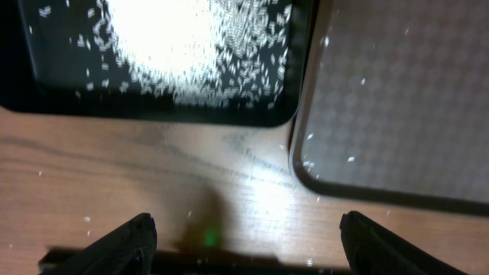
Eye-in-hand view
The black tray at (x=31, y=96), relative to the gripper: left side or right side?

left

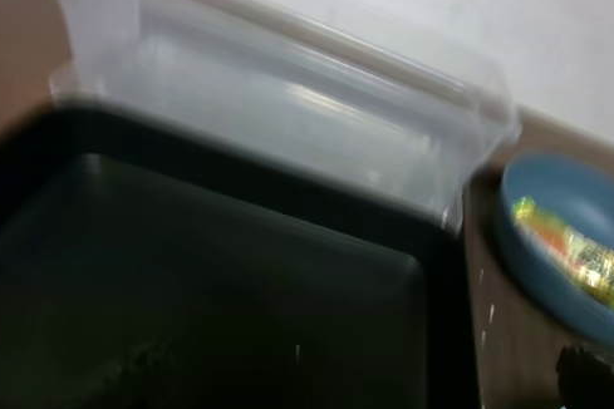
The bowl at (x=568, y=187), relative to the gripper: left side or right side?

right

